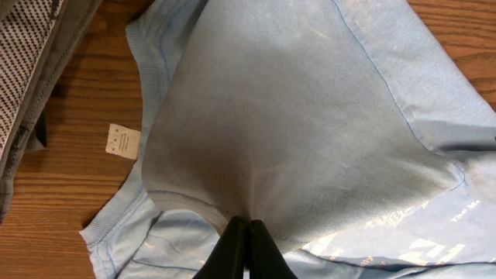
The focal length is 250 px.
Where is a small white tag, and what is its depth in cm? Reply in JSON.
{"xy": [122, 142], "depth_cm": 19.7}
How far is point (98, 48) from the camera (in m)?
0.164
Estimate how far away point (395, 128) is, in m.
0.209
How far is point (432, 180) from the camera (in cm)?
22.4
